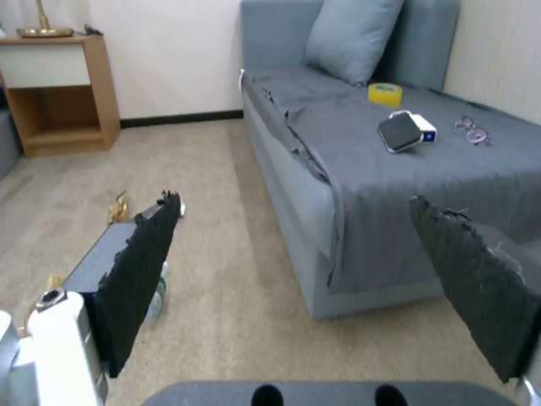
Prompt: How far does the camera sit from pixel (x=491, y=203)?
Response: 24 in

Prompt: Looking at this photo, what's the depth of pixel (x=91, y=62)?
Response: 56 in

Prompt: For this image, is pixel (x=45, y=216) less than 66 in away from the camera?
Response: yep

